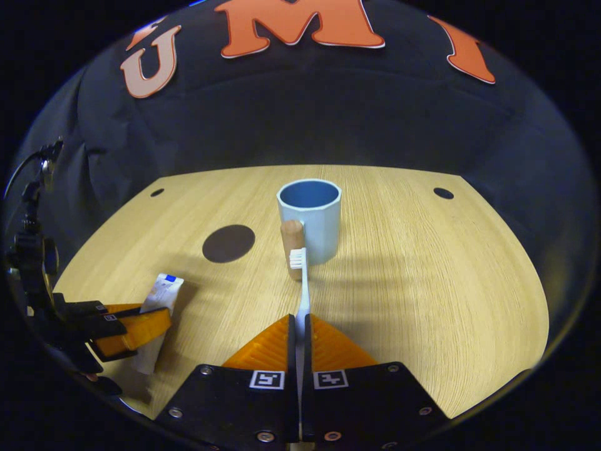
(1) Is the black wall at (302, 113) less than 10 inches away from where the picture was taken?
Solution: Nope
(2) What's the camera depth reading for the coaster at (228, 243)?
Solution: 13 inches
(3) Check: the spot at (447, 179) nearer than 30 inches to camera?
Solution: Yep
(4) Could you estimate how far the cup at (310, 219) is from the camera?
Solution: 9 inches
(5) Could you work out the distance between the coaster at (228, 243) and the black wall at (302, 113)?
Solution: 15 inches
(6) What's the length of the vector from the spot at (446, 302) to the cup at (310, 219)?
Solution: 9 inches
